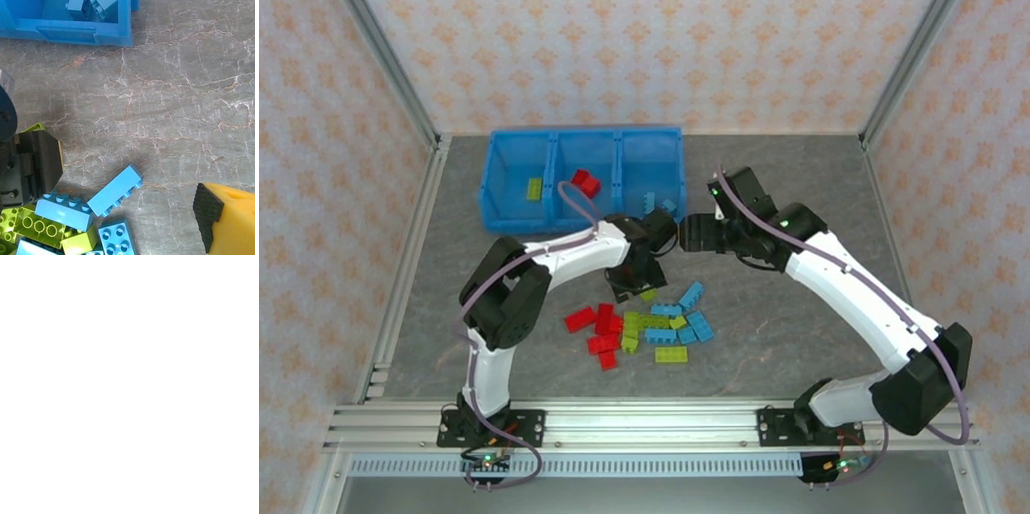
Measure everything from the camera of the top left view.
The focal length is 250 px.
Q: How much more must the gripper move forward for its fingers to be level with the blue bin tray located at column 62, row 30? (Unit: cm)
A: ~22.6 cm
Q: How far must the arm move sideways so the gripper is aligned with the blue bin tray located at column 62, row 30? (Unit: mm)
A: 39 mm left
